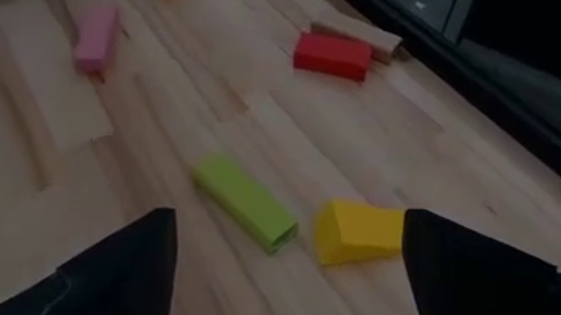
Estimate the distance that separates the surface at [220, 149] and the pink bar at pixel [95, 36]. approx. 156 millimeters
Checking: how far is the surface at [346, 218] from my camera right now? approx. 299 millimeters
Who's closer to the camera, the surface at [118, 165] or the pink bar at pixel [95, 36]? the surface at [118, 165]
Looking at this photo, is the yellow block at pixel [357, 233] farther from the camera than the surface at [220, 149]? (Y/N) N
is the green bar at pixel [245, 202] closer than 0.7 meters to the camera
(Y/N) Y
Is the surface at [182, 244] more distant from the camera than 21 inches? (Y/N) N
